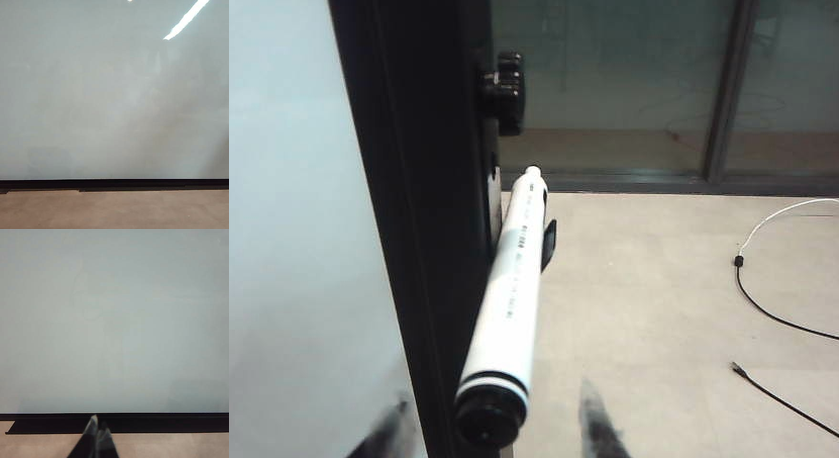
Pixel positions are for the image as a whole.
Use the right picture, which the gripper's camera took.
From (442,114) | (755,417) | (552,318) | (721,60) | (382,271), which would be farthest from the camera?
(721,60)

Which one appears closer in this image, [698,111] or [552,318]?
[552,318]

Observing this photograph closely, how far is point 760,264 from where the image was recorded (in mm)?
1523

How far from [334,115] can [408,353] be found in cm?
9.4

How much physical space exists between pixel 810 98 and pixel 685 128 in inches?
17.74

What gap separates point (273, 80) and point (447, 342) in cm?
9.4

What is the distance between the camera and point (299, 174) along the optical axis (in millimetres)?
140

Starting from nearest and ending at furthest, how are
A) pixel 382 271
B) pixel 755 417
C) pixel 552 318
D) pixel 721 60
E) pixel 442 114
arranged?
1. pixel 442 114
2. pixel 382 271
3. pixel 755 417
4. pixel 552 318
5. pixel 721 60

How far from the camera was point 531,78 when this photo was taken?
1.71m

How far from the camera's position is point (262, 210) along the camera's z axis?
14.7 centimetres

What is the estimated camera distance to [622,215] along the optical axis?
1783 mm

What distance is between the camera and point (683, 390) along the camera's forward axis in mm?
1099

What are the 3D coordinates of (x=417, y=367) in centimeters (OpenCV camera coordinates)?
(-4.6, 5.4, 18.1)

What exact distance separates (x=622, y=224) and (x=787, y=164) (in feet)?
2.45

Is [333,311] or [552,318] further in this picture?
[552,318]

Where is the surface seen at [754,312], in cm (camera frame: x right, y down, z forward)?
(63.9, 24.3, 132.8)

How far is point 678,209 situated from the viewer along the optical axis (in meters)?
1.83

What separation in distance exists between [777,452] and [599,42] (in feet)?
4.41

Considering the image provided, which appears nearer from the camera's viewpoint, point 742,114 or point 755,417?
point 755,417

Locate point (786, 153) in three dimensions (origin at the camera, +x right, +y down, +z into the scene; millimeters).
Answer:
(1002, -301, 1825)

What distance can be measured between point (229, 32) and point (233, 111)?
22mm

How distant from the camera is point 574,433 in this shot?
1005 mm

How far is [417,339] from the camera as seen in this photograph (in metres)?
0.17
